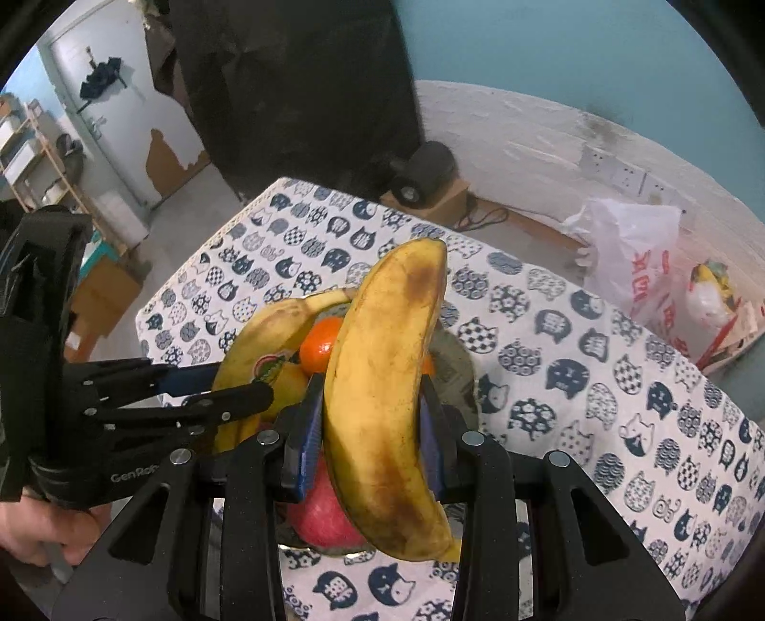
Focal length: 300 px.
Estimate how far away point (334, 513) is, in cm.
14.3
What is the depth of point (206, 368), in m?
0.17
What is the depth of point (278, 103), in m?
0.49
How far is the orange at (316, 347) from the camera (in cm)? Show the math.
Physical span ≈ 5.7 cm
Endpoints: (308, 374), (327, 317)
Span in the image = √((327 - 308)² + (374 - 317)²) = 60 px
Depth = focal length × physical span / span in the image = 300 × 5.7 / 60 = 28.5 cm
